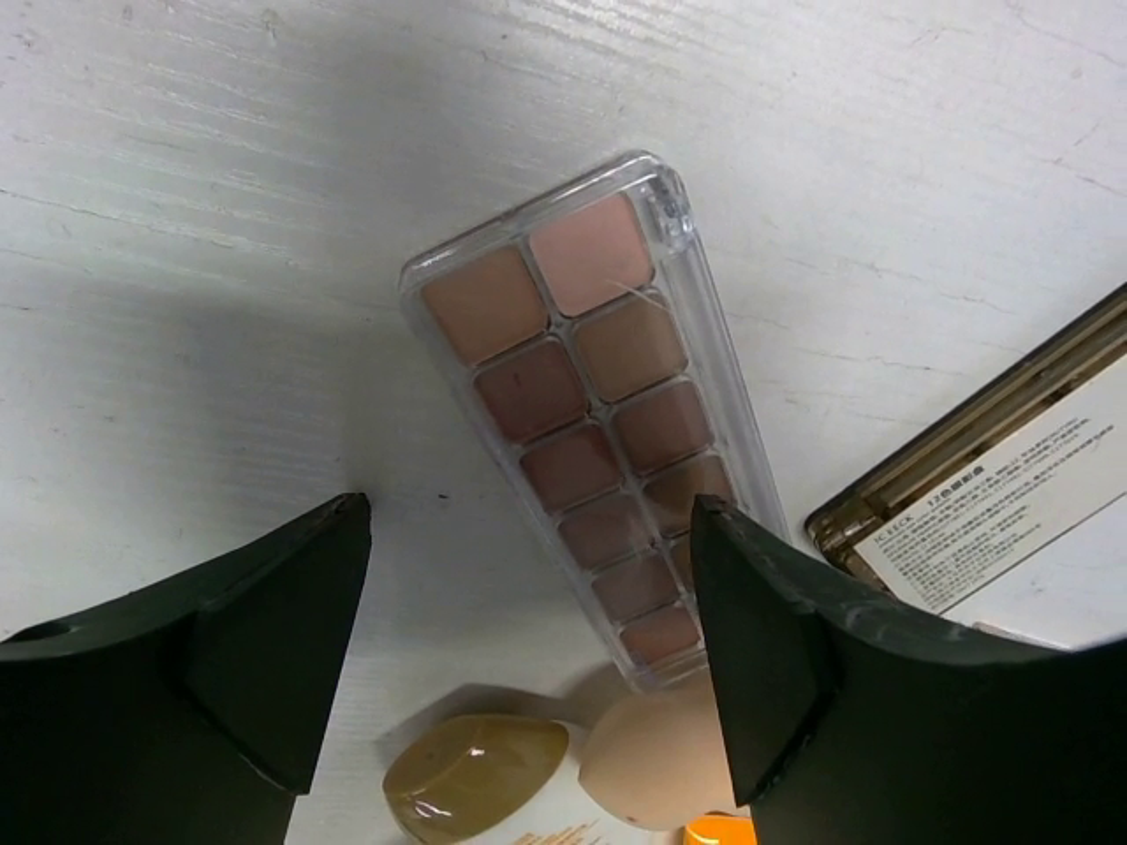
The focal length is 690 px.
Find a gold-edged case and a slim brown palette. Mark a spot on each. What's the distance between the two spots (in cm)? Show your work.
Gold-edged case: pixel (1004, 511), depth ≈ 17.2 cm
Slim brown palette: pixel (590, 442), depth ≈ 14.9 cm
Gap in the image plane ≈ 10.7 cm
Depth gap = 17.2 − 14.9 = 2.3 cm
Distance = √(gap in the image plane² + depth gap²) = √(10.7² + 2.3²) = 10.9 cm
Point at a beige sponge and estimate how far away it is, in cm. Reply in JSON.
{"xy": [661, 759], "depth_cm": 17.0}
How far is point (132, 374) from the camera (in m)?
0.12
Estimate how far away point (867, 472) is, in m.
0.17
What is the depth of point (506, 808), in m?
0.18
